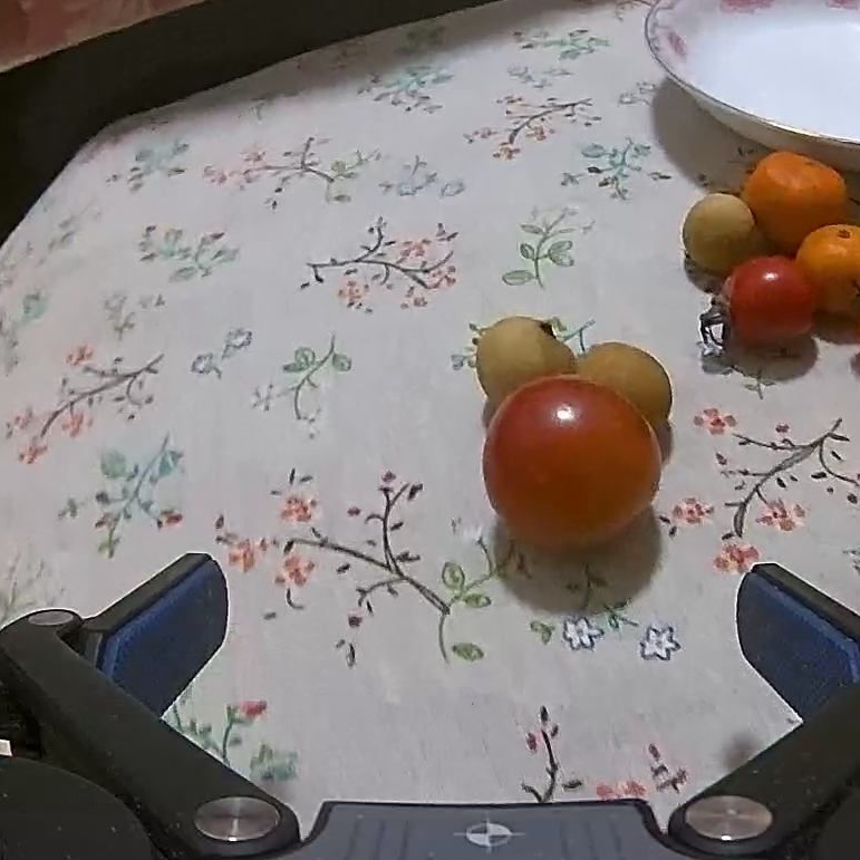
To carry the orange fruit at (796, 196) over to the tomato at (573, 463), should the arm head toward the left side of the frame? yes
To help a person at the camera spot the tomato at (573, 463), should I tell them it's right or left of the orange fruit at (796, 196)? left
